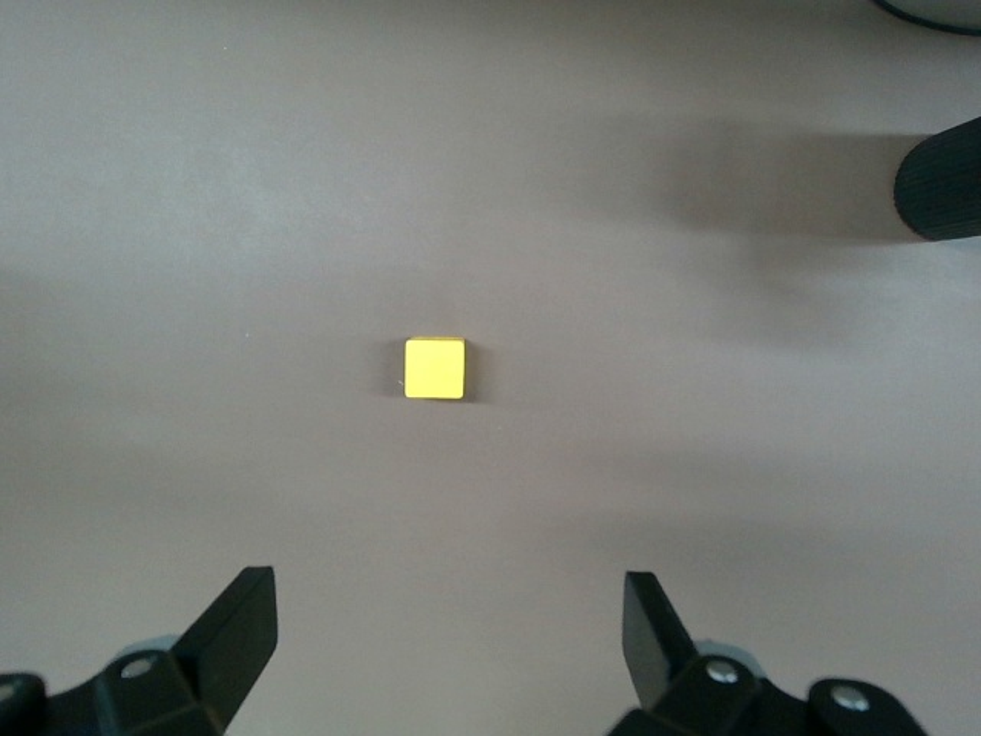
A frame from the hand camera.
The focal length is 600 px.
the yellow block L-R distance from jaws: 4 centimetres left.
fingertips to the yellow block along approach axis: 34 centimetres.
